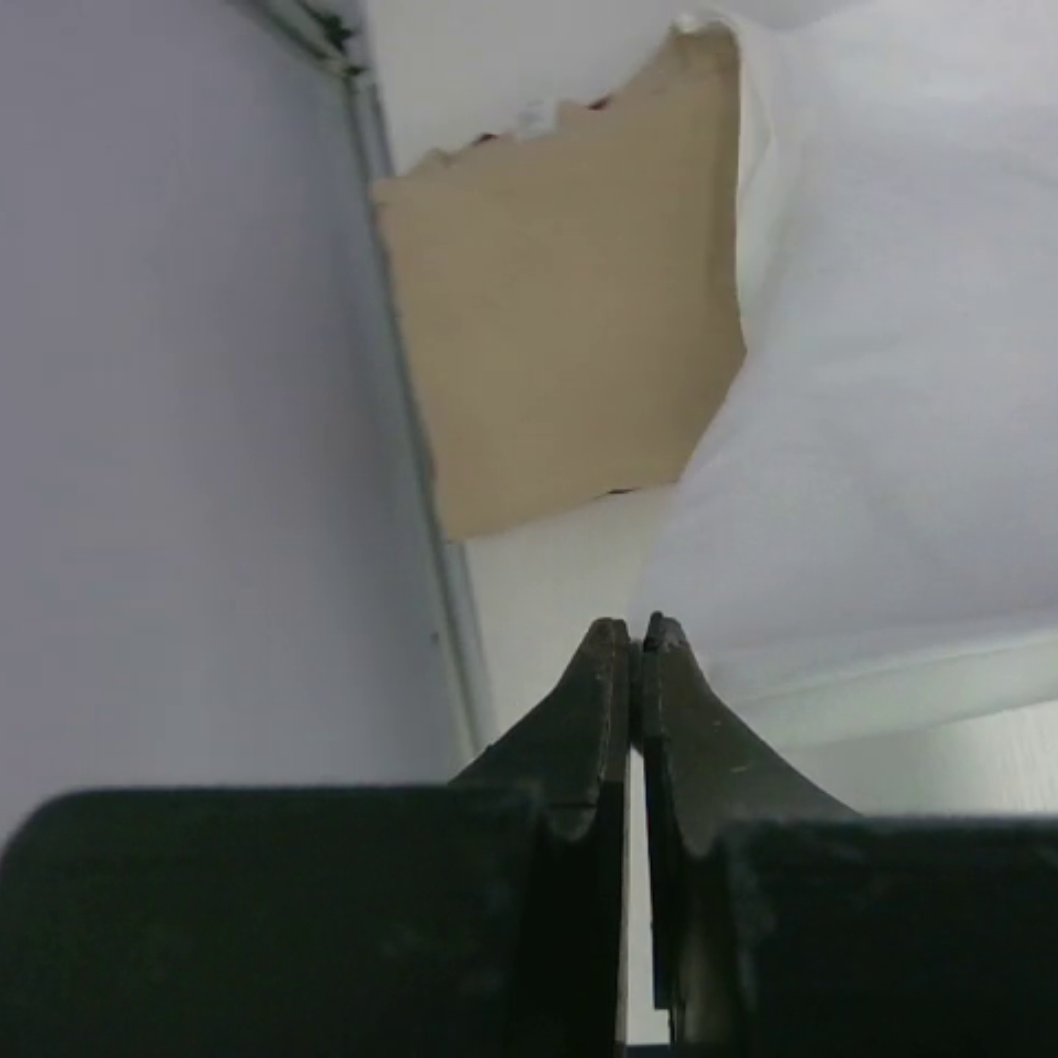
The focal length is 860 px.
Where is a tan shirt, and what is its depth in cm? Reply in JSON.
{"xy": [560, 333], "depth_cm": 46.6}
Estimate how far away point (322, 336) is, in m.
0.564
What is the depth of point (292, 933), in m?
0.031
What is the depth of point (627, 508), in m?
0.505
